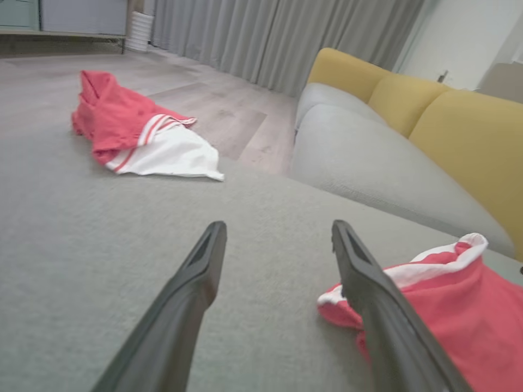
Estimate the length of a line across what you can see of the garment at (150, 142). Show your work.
Physical span ≈ 19.1 cm
Opposite edges: (79, 105), (221, 180)
Span in the image = √((221 - 79)² + (180 - 105)²) = 161 px
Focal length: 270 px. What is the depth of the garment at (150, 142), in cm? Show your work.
Distance from the camera = focal length · physical span / span in the image = 270 · 19.1 / 161 = 32.0 cm
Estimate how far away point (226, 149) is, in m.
1.409
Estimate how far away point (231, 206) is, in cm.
30.0
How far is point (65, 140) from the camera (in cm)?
32.5
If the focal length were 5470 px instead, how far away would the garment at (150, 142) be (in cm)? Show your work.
Distance from the camera = focal length · physical span / span in the image = 5470 · 19.1 / 161 = 648.9 cm
